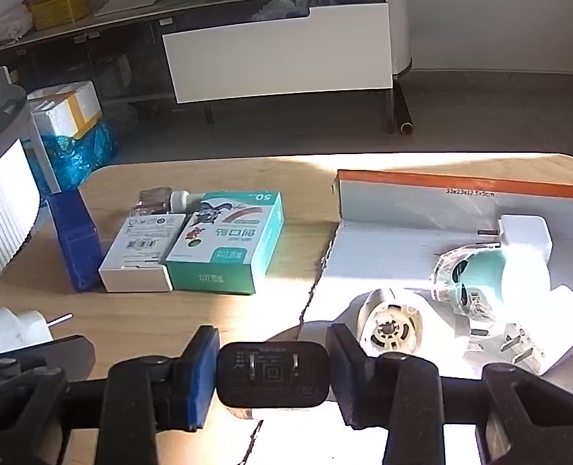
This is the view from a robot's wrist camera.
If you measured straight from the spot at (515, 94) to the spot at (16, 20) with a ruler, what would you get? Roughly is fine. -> 173 centimetres.
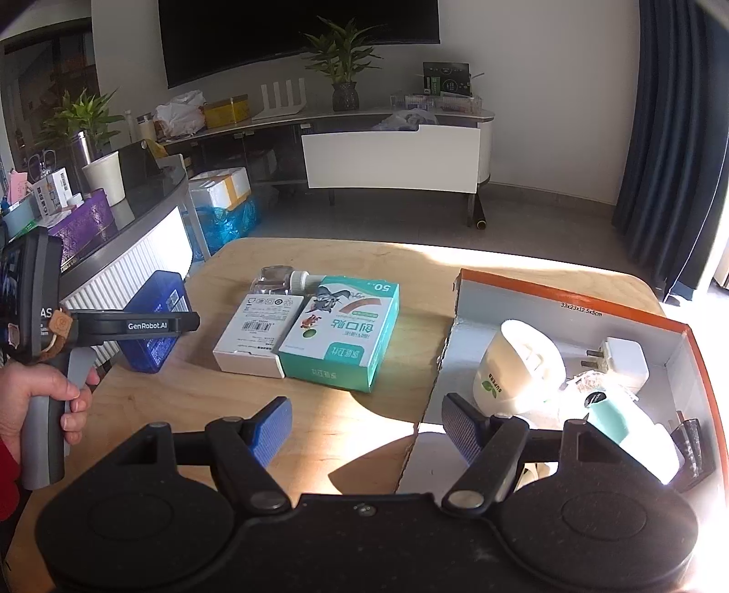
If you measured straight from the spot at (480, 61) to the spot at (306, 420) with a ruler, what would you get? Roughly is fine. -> 146 centimetres.
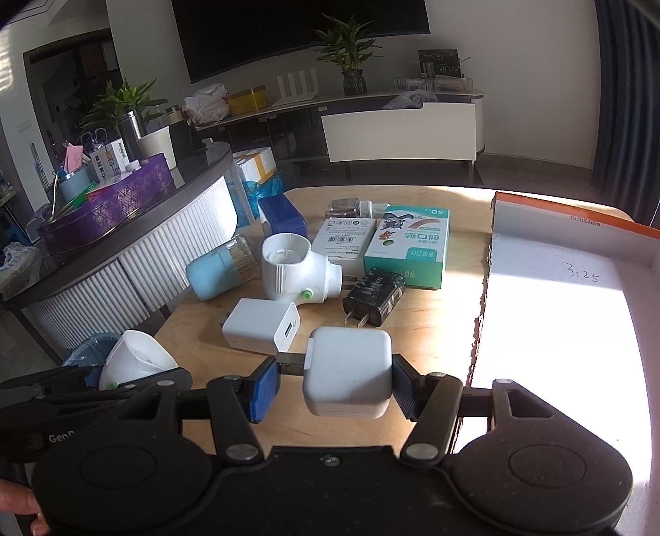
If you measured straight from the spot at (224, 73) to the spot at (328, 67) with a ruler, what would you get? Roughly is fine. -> 63 centimetres.
